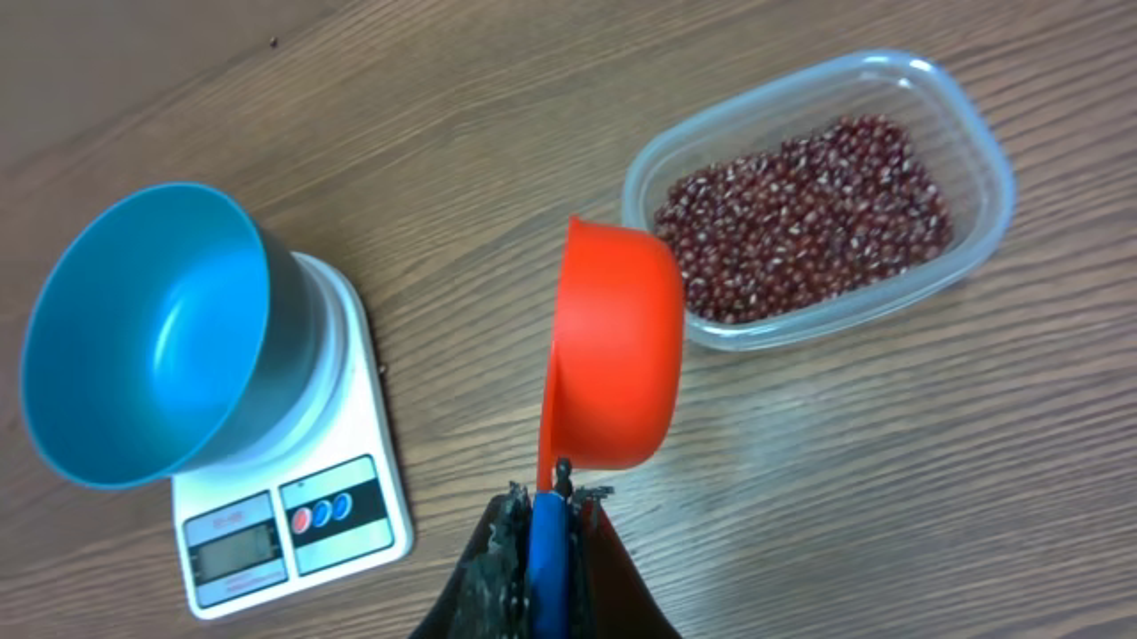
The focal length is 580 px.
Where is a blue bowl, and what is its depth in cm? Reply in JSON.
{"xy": [171, 343], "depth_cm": 37.7}
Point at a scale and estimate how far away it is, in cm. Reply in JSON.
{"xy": [290, 512], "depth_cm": 34.9}
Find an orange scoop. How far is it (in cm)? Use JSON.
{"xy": [613, 405], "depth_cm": 11.5}
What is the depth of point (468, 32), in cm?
43.7
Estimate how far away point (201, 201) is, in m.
0.33
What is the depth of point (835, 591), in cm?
28.0
